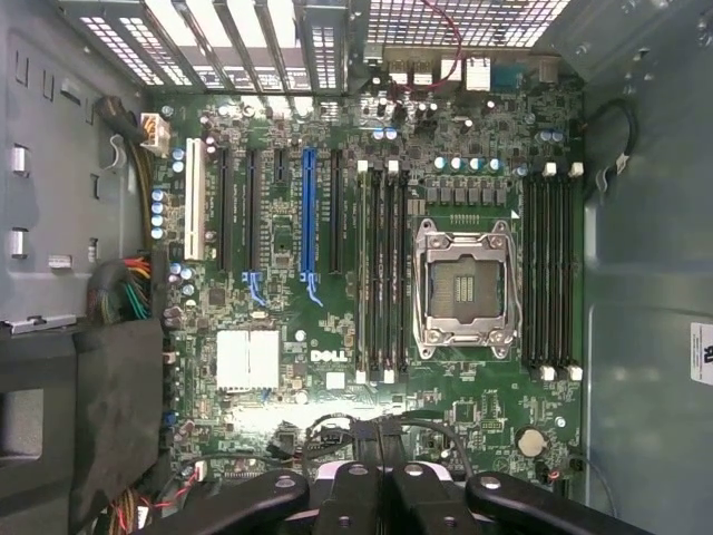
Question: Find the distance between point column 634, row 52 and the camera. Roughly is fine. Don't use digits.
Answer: ten inches

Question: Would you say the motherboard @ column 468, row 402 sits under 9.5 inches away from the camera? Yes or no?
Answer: no

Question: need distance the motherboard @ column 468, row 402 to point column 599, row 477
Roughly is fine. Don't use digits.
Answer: four inches

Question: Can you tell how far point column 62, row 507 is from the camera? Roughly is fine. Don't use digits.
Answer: eight inches

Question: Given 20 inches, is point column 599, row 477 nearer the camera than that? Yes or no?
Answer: yes

